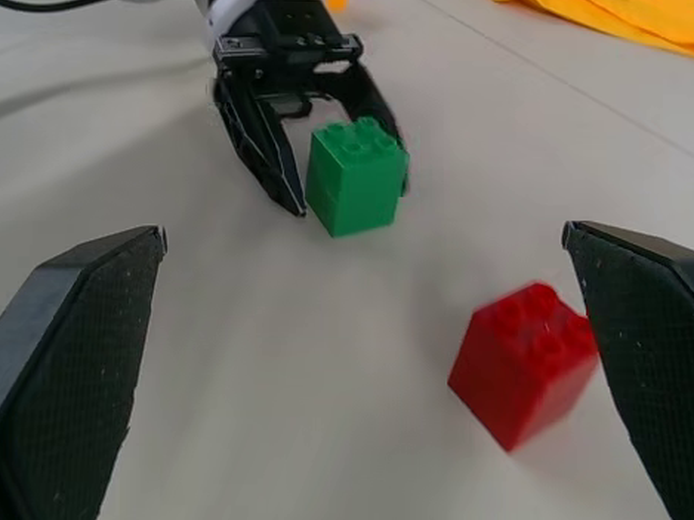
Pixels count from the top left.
1. Let's figure out how wide the red cube at pixel x=524, y=363 is. (in cm)
4.7 cm.
2. How far off is the red cube at pixel x=524, y=363 from whoever took this picture? (in cm)
17.3 cm.
3. For a two-finger grasp, how wide is the green cube at pixel x=357, y=160? (in cm)
4.3 cm.
4. What distance separates the green cube at pixel x=357, y=160 from the camera? (in cm)
24.3 cm.
